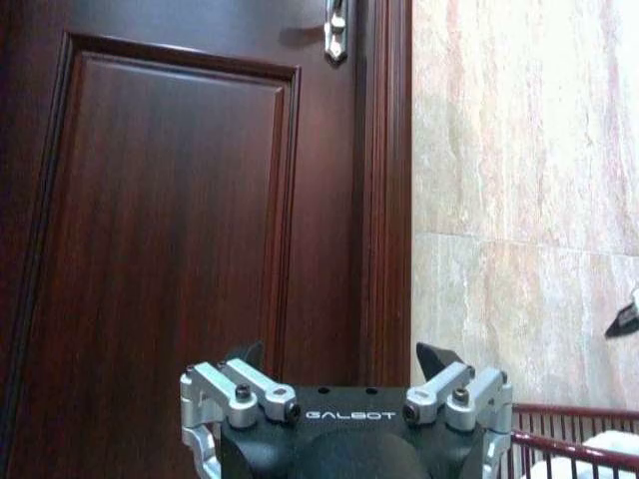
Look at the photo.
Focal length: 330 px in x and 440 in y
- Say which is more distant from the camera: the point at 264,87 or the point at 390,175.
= point at 264,87
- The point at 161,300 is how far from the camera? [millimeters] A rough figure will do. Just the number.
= 549
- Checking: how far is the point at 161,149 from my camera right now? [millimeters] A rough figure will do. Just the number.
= 582
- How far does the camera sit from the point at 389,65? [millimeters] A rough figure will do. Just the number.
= 552
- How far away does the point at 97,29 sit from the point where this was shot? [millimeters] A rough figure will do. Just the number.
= 596
